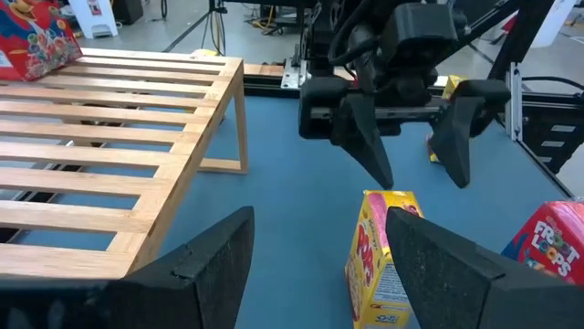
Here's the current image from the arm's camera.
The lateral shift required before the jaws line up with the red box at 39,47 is 25 centimetres left.
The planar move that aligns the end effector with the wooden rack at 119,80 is 18 centimetres left and 4 centimetres up.
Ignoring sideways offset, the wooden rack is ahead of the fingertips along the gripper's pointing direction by 20 centimetres.
